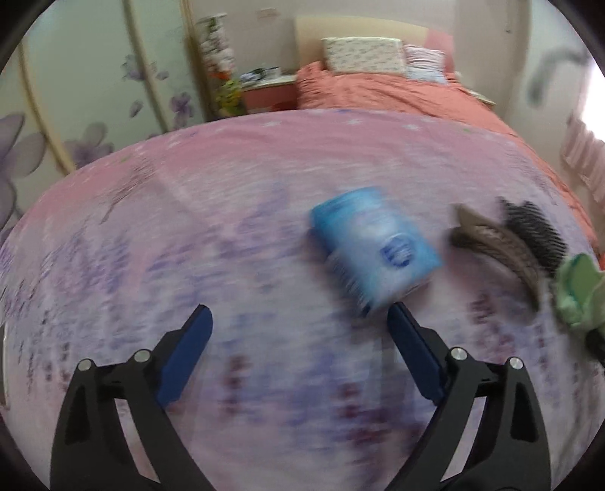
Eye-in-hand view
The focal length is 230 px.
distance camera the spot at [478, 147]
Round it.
9 inches

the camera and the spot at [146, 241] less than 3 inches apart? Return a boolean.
False

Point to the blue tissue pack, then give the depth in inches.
[374, 246], 4 inches

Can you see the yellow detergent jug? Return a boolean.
False

